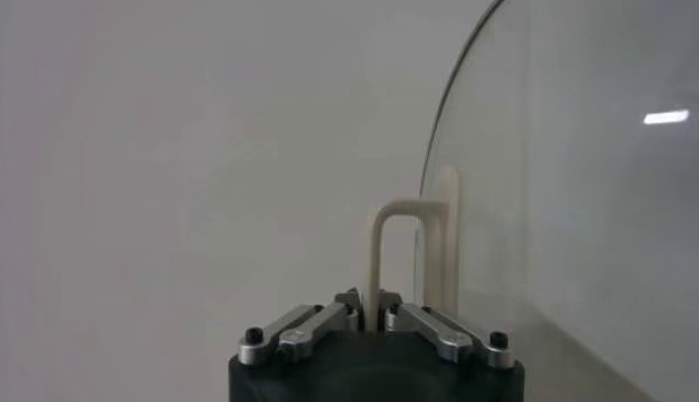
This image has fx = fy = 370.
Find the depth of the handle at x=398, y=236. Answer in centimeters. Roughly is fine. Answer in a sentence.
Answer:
The camera is separated from the handle at x=398, y=236 by 56 centimeters.
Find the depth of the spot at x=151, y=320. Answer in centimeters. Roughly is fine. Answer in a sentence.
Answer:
The camera is separated from the spot at x=151, y=320 by 56 centimeters.
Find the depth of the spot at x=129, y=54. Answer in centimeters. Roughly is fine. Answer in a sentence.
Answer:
The camera is separated from the spot at x=129, y=54 by 55 centimeters.
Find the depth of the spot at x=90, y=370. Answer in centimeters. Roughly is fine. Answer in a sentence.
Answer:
The camera is separated from the spot at x=90, y=370 by 56 centimeters.
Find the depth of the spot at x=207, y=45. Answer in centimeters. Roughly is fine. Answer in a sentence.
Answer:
The camera is separated from the spot at x=207, y=45 by 56 centimeters.
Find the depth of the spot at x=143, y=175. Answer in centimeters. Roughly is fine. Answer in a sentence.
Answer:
The camera is separated from the spot at x=143, y=175 by 56 centimeters.
